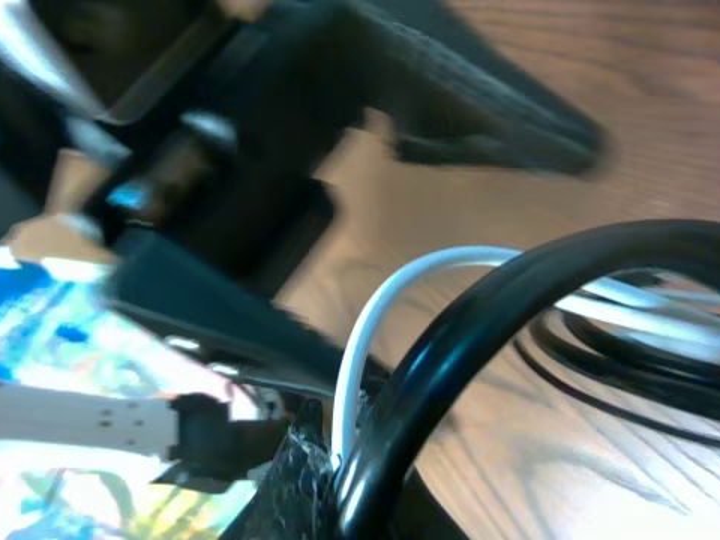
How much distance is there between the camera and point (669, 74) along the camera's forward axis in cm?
26.4

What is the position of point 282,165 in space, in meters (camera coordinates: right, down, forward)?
(-0.023, -0.031, 0.145)

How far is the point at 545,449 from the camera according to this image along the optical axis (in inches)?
11.50

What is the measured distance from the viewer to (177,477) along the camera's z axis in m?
0.432

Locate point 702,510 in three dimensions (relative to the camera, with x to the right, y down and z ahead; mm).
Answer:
(150, 105, 222)

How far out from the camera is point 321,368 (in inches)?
4.15

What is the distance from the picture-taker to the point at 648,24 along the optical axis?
0.278 meters

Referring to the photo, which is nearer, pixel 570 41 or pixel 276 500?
pixel 276 500

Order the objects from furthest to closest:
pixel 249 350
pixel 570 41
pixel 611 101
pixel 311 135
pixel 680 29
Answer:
pixel 570 41, pixel 611 101, pixel 680 29, pixel 311 135, pixel 249 350

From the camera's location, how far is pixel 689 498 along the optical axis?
22.6 centimetres

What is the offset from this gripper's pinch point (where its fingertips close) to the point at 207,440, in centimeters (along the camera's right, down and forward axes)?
(-14.3, 13.3, 37.5)

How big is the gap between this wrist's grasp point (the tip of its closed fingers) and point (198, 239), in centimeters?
7.1

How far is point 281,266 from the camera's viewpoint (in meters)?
0.158

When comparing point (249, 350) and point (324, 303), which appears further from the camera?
point (324, 303)

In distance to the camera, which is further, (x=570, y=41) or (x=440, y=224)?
(x=440, y=224)

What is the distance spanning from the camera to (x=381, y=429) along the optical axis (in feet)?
0.214

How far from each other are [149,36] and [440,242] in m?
0.318

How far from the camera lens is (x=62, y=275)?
90.8cm

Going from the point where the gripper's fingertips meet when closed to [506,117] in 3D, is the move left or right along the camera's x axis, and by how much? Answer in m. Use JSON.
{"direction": "right", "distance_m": 0.042}

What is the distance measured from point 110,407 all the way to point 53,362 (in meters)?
0.628

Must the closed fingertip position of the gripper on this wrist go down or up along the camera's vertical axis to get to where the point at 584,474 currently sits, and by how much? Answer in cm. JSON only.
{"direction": "down", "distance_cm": 7.6}

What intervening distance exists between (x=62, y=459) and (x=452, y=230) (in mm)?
366

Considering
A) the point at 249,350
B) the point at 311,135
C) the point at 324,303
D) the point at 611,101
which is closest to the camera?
the point at 249,350

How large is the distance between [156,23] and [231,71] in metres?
0.021

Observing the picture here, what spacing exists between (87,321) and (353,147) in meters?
0.707

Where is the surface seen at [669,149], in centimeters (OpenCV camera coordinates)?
(15.8, -6.2, 25.8)

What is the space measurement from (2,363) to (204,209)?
98.9 centimetres
